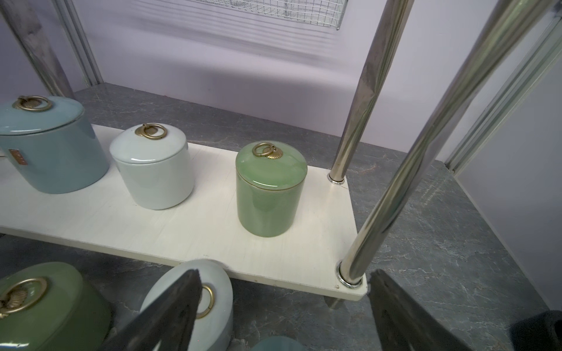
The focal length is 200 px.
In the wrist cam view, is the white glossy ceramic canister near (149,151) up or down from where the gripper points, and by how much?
up: 1.2 centimeters
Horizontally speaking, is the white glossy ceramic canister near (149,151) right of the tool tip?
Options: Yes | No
No
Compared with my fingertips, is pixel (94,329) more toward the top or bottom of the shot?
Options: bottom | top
bottom
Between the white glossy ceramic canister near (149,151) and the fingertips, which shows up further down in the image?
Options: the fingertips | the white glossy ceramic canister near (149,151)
the fingertips
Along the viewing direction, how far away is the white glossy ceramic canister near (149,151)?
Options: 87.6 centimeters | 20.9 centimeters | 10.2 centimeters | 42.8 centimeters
20.9 centimeters
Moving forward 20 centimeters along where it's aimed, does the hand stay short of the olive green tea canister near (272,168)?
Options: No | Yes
No
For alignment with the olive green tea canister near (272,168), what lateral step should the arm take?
left: 1.2 centimeters
